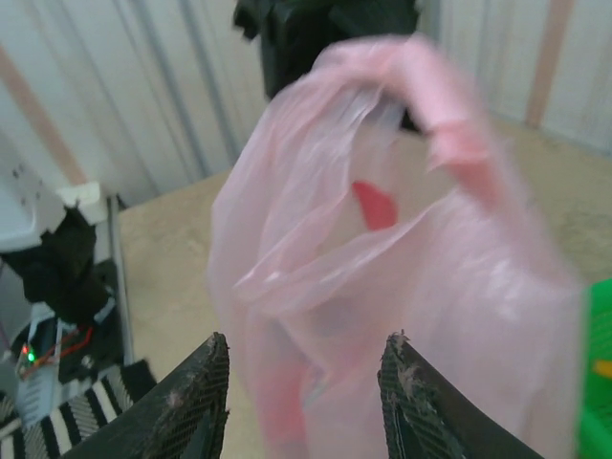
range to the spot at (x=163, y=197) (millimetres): 705
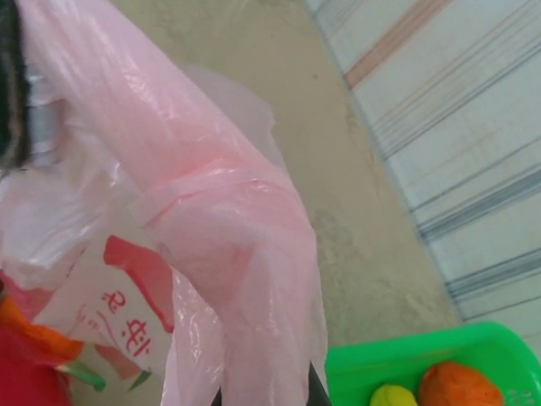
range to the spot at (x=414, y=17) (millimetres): 604
